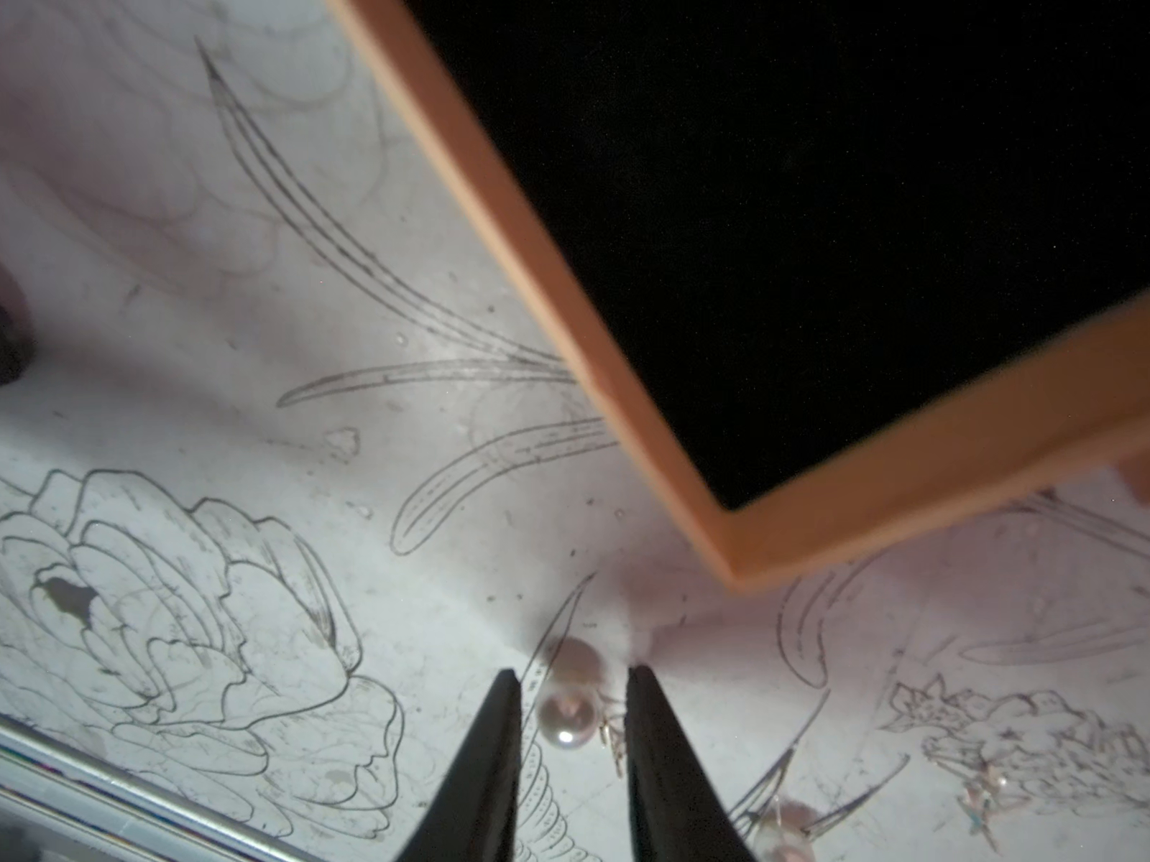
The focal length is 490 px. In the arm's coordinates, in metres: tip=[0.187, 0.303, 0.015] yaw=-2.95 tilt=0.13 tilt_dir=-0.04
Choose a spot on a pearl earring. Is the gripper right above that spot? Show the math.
Pearl earring: at (566, 719)
Going straight down, the gripper lands at: (580, 658)
Gap right in the picture ≈ -0.001 m
Gap up in the picture ≈ -0.012 m
Picture right, in the arm's axes = (cos(yaw), sin(yaw)) = (cos(-2.95), sin(-2.95)) = (-0.982, -0.190)
Picture up, in the arm's axes = (-sin(yaw), cos(yaw)) = (0.190, -0.982)
Move = gap right · picture right + gap up · picture up = -0.001 · (-0.982, -0.190) + (-0.012) · (0.190, -0.982) = (-0.001, 0.012) m
Target = tip + move = (0.187, 0.303) + (-0.001, 0.012) = (0.186, 0.315) m
Distance to move = √((-0.001)² + 0.012²) = 0.012 m
Lined up (within 0.02 m)? 0.012 < 0.02, so yes
